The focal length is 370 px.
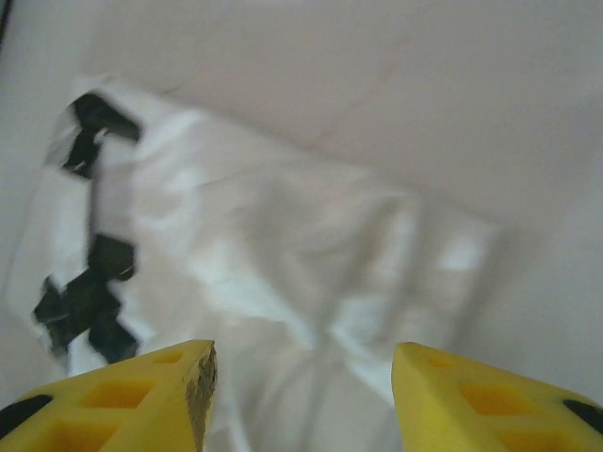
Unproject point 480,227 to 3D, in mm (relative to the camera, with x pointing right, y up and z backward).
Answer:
(78, -1, -159)

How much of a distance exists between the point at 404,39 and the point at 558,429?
0.575 feet

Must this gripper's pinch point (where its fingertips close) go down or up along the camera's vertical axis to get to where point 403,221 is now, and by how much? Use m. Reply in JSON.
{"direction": "up", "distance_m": 0.036}

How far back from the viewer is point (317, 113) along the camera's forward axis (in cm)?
20.2

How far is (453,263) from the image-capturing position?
16.3 centimetres

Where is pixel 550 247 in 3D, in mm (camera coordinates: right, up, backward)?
(100, -8, -147)

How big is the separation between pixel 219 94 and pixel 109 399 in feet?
0.668

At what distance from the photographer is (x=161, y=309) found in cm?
22.8

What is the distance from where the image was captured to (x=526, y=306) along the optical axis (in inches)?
5.87

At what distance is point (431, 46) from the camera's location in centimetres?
17.4

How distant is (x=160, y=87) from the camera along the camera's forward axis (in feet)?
0.869

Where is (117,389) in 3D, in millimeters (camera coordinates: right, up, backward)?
(-36, -32, -72)

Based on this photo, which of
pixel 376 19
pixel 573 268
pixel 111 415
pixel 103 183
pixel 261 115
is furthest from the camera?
pixel 103 183

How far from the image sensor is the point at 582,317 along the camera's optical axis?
0.140 meters

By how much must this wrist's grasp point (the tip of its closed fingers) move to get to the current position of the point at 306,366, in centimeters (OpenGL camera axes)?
(0.2, -4.0, -10.1)

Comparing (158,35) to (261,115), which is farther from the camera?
(158,35)

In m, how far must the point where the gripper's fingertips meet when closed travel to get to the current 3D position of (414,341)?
0.093

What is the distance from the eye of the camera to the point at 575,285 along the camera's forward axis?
14.2 cm

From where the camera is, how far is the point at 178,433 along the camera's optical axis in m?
0.070

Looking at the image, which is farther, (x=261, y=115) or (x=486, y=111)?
(x=261, y=115)

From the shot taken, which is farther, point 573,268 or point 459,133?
point 459,133

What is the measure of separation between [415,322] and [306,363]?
0.063 metres

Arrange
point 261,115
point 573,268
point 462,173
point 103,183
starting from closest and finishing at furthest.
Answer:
point 573,268, point 462,173, point 261,115, point 103,183

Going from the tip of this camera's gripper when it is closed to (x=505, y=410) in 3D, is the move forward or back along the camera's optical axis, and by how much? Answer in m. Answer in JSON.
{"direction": "back", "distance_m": 0.025}

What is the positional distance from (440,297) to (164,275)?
160 mm

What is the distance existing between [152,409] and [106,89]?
11.48 inches
